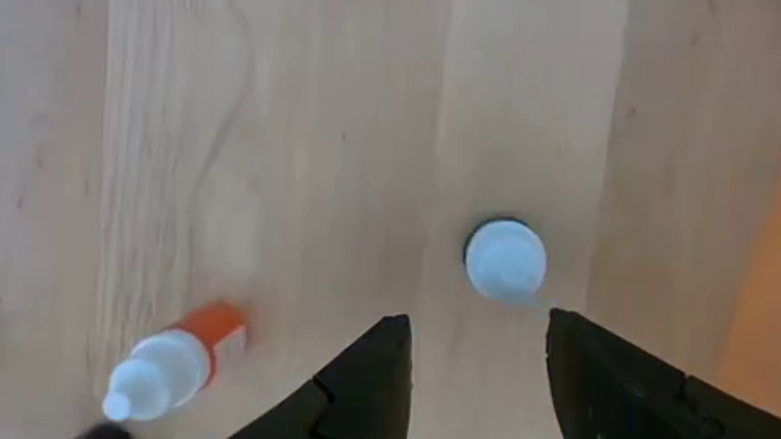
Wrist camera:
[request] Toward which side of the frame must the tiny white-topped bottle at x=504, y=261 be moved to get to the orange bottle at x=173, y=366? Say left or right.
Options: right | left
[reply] left
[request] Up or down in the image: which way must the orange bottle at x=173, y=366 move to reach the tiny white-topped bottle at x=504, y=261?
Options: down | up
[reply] up
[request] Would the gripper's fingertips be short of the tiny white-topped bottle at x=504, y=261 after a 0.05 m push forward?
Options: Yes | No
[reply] No
